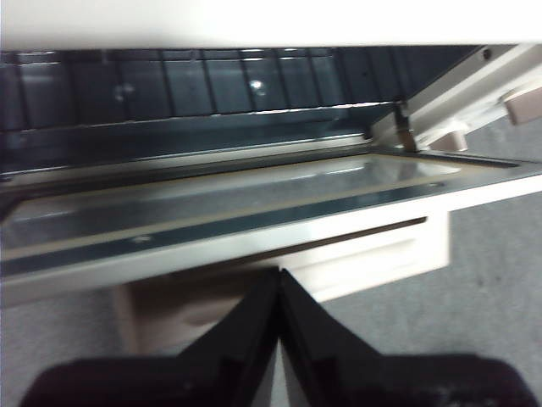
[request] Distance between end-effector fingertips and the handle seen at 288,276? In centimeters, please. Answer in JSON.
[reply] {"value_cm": 0.7}
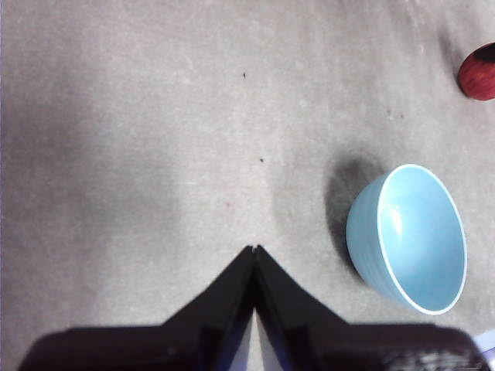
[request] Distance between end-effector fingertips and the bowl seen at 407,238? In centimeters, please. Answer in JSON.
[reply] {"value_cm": 26.7}
